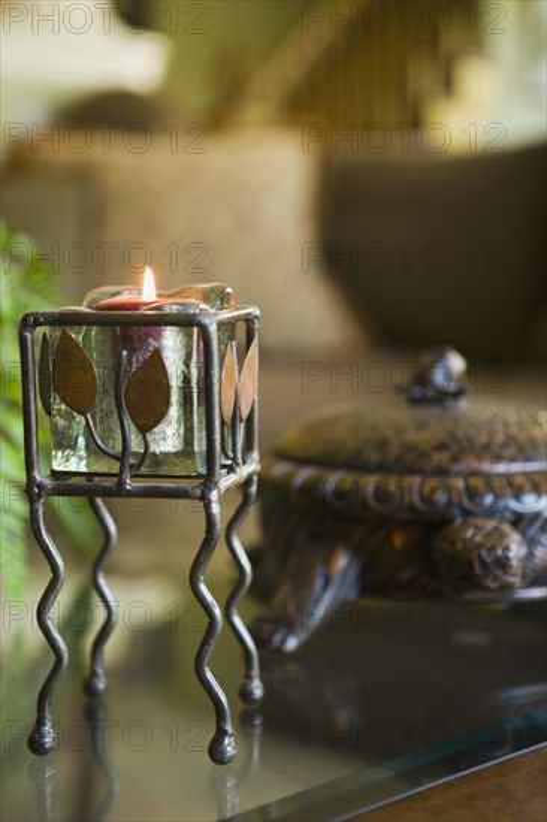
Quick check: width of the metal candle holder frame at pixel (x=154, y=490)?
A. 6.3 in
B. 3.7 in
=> B
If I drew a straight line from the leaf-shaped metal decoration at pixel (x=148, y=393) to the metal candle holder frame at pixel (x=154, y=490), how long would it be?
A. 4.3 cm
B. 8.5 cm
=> A
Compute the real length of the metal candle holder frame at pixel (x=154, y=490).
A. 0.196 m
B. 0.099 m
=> A
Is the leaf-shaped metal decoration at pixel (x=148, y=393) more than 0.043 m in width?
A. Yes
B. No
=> B
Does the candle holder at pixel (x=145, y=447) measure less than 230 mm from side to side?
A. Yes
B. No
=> A
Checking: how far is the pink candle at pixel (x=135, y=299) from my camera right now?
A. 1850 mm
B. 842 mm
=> B
